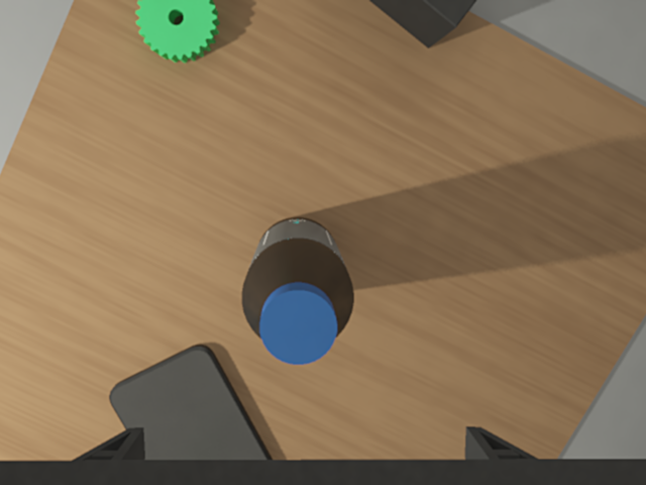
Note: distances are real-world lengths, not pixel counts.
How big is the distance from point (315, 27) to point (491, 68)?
0.359ft

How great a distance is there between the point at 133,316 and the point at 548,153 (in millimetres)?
283

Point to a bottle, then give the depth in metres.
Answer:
(298,289), 0.225 metres

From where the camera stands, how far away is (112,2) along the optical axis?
344 mm

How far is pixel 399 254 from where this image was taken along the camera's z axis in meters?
0.376

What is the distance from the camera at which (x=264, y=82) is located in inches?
13.98

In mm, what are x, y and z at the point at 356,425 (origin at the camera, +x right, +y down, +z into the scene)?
(22, 123, 393)

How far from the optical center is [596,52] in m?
0.365

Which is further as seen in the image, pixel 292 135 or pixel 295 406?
pixel 295 406

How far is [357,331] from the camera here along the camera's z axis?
383 millimetres

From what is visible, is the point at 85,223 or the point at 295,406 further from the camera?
the point at 295,406

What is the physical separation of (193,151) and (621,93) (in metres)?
0.267

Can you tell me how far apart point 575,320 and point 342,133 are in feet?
0.638

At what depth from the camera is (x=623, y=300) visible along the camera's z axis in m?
0.388

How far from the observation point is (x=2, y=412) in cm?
38.0

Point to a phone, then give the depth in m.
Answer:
[188,410], 0.377 m

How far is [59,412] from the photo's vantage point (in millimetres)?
382

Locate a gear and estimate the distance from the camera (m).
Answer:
(180, 35), 0.333 m

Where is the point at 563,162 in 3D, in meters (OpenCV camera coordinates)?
(0.150, -0.050, 0.372)
